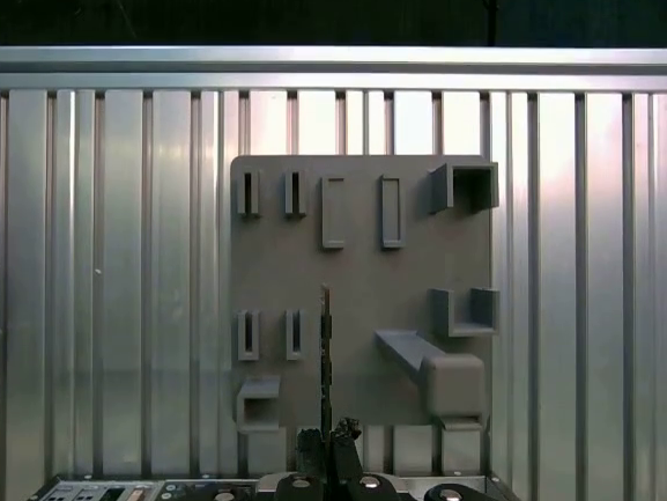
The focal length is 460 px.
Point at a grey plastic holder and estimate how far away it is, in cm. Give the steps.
Position in the image: (257, 403)
Opposite edges: (258, 377), (258, 432)
Apparent span = 432 − 377 = 55 px
Actual span ≈ 4.0 cm
Depth = focal length × actual span ÷ apparent span = 460 × 4.0 ÷ 55 = 33.5 cm
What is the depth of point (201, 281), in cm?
36.9
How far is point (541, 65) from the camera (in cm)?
37.2
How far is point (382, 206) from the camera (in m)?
0.357
